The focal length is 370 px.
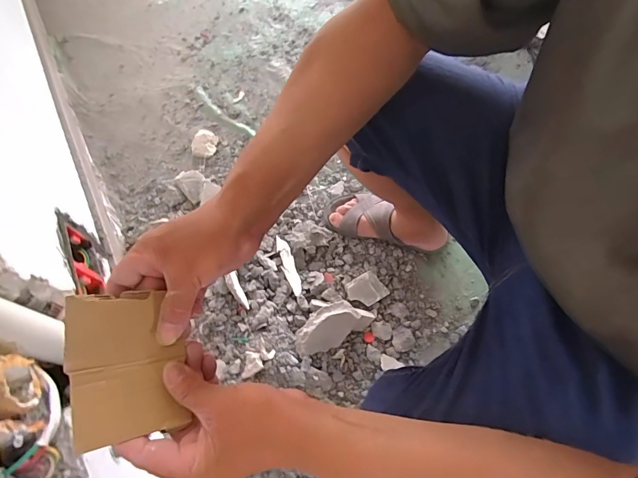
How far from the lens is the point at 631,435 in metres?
0.321

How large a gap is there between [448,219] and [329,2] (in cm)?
101.8

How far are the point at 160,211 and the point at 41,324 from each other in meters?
0.418

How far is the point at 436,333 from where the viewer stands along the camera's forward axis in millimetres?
717

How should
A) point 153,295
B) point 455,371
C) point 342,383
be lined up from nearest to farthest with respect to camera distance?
point 153,295 → point 455,371 → point 342,383

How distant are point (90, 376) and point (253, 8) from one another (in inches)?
47.16

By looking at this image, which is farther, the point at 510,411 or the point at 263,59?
the point at 263,59

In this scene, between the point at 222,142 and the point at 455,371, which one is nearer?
the point at 455,371

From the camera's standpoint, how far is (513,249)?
44.5cm

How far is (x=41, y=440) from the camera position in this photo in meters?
0.351

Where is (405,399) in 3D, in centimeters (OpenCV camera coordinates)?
(8.4, 15.6, 36.2)

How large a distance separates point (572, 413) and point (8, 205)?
7.629ft

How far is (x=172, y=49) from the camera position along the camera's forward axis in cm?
109.2

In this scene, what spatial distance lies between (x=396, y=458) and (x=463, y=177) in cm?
30.9

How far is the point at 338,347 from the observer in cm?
67.9

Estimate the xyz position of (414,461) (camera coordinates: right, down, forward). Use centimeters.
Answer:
(6.7, 15.6, 26.1)

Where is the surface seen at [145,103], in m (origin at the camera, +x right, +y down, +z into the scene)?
(-0.471, -0.368, 1.013)

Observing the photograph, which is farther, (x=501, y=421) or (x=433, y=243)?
(x=433, y=243)

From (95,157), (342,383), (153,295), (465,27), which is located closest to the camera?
(465,27)

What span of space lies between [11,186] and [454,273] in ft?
6.728

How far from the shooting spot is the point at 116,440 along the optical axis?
0.860 feet

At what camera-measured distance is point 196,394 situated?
285 millimetres

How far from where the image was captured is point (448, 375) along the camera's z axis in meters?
0.364
